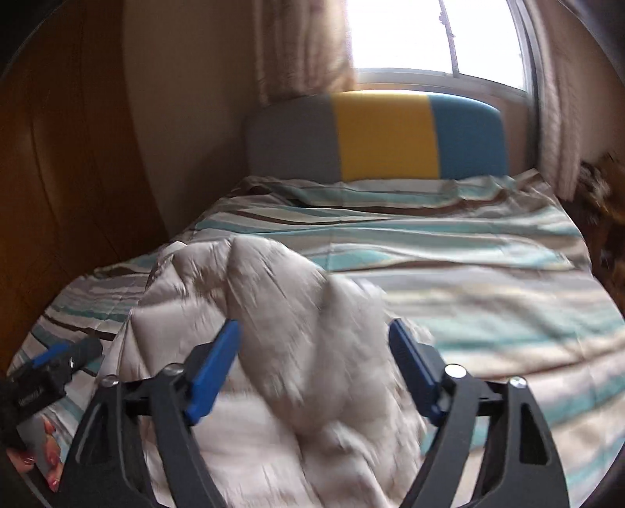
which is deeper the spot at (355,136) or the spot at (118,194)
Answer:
spot at (118,194)
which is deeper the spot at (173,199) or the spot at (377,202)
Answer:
spot at (173,199)
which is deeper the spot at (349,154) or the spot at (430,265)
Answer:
spot at (349,154)
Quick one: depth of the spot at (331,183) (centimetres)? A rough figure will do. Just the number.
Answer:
87
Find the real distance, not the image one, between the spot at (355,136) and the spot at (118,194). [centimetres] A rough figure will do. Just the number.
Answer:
140
